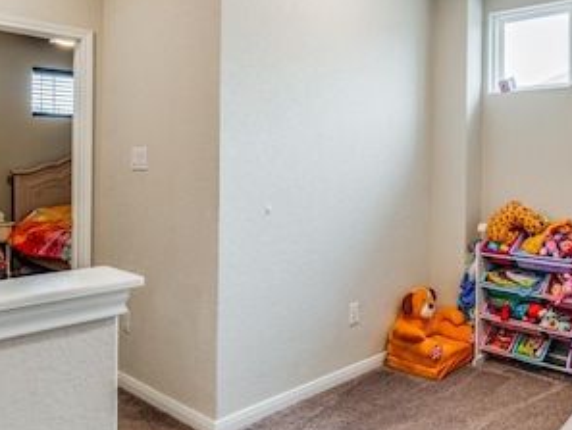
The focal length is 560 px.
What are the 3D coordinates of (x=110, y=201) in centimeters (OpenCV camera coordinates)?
(-100, -9, 347)

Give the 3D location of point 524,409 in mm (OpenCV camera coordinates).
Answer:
(1261, 1021, 2853)

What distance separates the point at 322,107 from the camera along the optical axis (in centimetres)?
313

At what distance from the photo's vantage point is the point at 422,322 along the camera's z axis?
3.66 metres

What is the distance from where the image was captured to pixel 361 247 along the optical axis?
11.2 ft

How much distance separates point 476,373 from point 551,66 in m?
2.08

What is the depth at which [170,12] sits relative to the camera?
2.97 m

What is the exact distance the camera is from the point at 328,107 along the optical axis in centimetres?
316

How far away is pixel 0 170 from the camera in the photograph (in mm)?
6113

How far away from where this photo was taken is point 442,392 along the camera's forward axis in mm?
3136

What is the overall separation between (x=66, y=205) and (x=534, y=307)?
4.83 meters

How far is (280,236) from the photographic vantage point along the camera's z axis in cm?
298

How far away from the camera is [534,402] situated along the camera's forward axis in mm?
2936

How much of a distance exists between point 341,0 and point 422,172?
4.31ft

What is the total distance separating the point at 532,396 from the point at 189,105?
241 cm

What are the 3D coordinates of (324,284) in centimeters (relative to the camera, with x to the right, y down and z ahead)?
(24, 39, 322)

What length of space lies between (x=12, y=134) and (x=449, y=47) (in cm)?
460

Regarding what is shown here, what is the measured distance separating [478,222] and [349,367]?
1.38m
